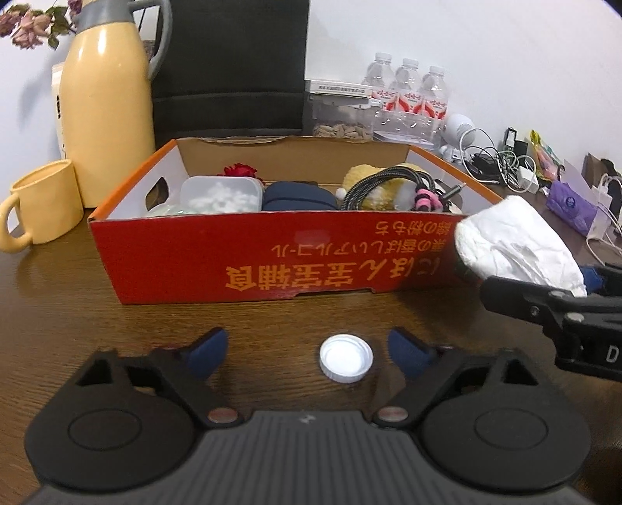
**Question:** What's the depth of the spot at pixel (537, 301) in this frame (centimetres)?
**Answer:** 9.9 cm

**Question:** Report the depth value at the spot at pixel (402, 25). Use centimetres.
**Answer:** 43.5 cm

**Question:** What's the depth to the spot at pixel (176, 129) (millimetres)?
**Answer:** 413 mm

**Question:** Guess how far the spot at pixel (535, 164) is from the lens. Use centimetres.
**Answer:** 57.8 cm

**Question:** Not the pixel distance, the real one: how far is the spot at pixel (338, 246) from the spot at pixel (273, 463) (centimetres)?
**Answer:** 14.4 cm

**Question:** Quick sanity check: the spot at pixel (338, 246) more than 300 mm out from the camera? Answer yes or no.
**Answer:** no

